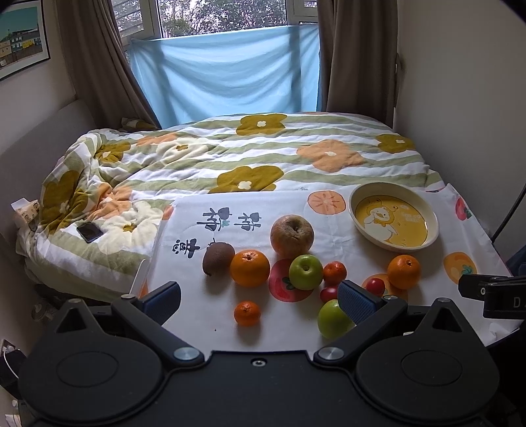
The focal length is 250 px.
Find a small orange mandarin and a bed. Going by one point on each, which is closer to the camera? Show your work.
Small orange mandarin: pixel (247, 313), depth ~ 31.9 cm
Bed: pixel (229, 157), depth ~ 106.8 cm
Comparison: 31.9 < 106.8
Closer to the camera: small orange mandarin
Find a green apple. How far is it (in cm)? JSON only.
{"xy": [334, 320], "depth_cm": 28.3}
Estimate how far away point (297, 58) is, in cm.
135.9
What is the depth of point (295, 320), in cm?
33.3
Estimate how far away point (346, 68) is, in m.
1.231
